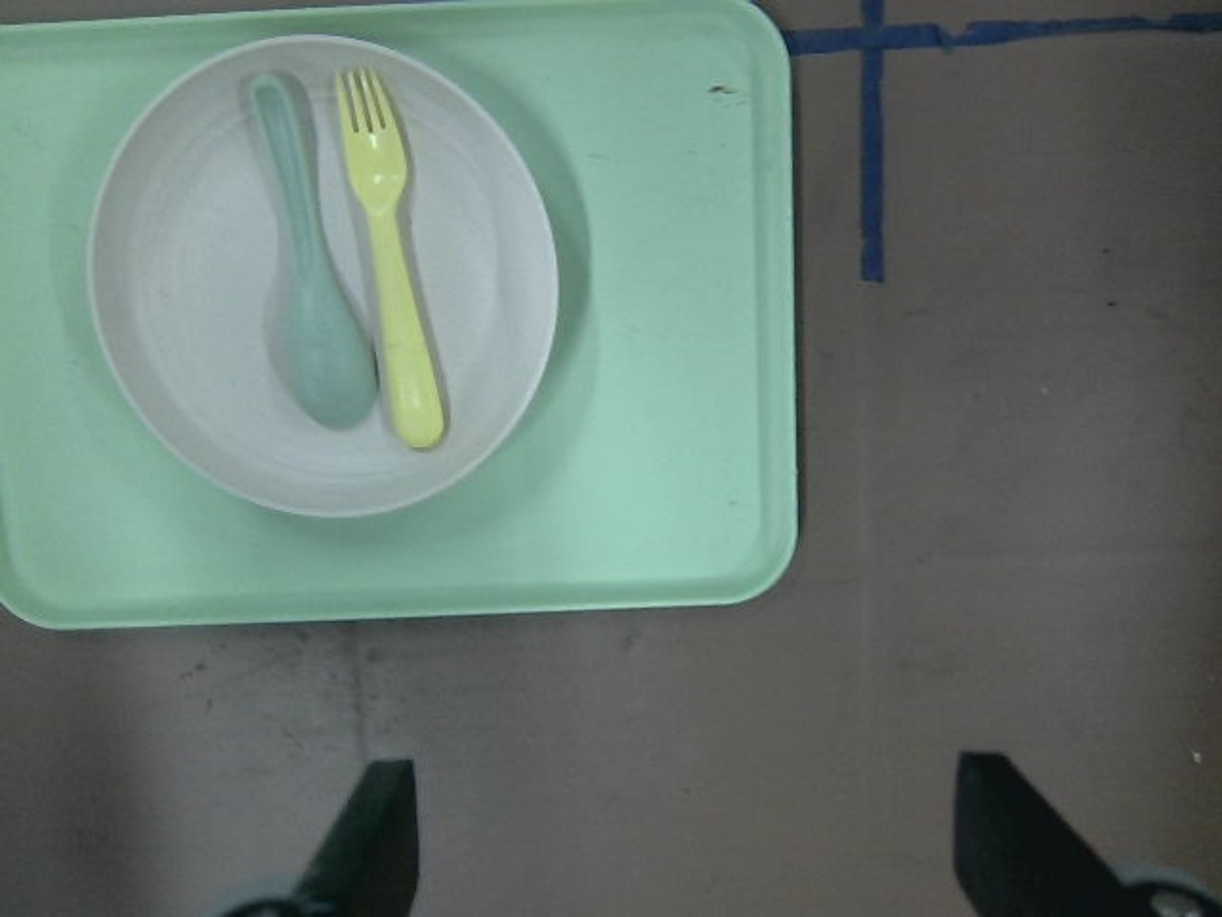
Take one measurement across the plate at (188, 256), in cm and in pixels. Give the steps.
Physical span: about 19.5 cm
Edges: (90, 276), (556, 276)
Apparent span = 556 - 90 = 466 px
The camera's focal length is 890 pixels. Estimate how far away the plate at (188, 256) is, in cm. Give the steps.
Depth = focal length * physical span / apparent span = 890 * 19.5 / 466 = 37.2 cm
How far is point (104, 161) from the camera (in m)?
0.385
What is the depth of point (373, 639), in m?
0.427
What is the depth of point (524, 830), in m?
0.446
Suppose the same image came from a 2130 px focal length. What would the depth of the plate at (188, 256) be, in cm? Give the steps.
Depth = focal length * physical span / apparent span = 2130 * 19.5 / 466 = 89.1 cm
